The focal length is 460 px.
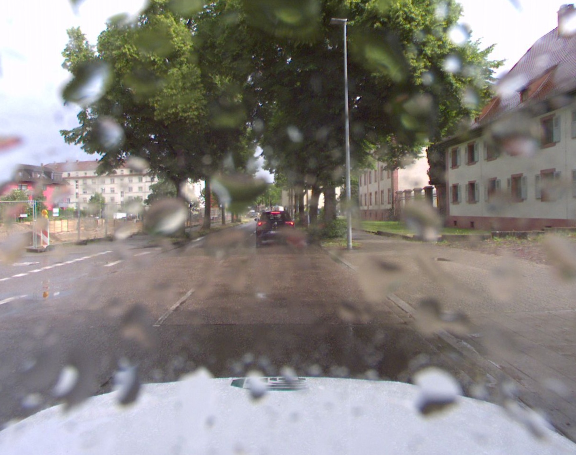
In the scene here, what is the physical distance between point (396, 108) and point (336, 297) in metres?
15.5

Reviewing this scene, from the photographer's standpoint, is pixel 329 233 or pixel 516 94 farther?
pixel 516 94

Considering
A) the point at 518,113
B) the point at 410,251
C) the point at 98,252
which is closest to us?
the point at 410,251

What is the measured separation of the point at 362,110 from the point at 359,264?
10703 millimetres

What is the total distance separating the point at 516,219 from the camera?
1152 inches

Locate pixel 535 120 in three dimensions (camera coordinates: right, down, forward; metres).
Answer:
(14.16, -6.14, 27.05)

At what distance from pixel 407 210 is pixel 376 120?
106 ft

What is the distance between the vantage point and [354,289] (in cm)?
848

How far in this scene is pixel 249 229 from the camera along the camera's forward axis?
1981 centimetres

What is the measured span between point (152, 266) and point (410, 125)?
52.6 feet

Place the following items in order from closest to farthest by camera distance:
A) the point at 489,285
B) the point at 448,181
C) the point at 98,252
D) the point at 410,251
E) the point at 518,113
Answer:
the point at 489,285
the point at 410,251
the point at 98,252
the point at 518,113
the point at 448,181

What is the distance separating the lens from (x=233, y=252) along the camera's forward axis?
642 inches

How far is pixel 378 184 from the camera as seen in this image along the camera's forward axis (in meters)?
66.0

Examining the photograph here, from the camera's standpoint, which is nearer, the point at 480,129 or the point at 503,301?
the point at 503,301

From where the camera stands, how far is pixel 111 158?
85.8ft

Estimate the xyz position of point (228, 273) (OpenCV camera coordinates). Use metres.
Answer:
(-1.43, 1.06, 10.63)

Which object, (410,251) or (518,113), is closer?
(410,251)

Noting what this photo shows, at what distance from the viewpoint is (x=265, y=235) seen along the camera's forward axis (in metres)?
19.7

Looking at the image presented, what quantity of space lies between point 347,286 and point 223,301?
99.2 inches

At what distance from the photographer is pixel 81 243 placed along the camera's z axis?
20.7 meters

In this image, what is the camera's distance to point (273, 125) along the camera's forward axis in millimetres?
37068

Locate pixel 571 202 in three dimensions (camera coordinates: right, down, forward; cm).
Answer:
(1427, -127, 2403)

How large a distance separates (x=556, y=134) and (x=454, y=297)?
21.8m
